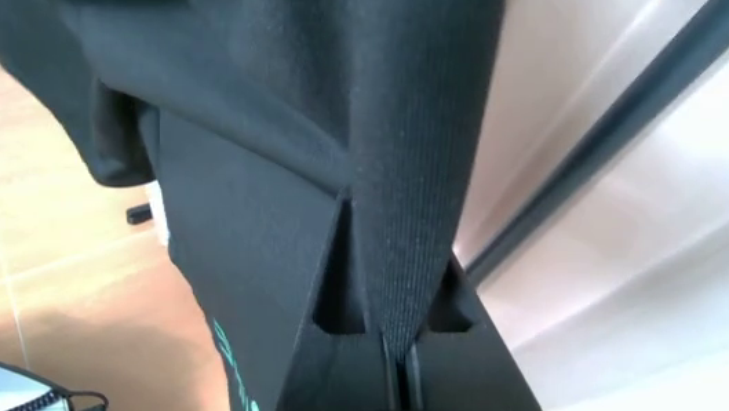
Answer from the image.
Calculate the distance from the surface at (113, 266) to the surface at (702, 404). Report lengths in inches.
47.1 inches.
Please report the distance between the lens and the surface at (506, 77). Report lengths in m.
0.606 meters.
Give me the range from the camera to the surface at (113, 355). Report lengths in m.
0.971 meters.
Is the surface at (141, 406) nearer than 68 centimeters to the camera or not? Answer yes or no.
No.
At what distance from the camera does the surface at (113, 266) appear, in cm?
108.7 centimeters.
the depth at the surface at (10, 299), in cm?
97.5 centimeters.
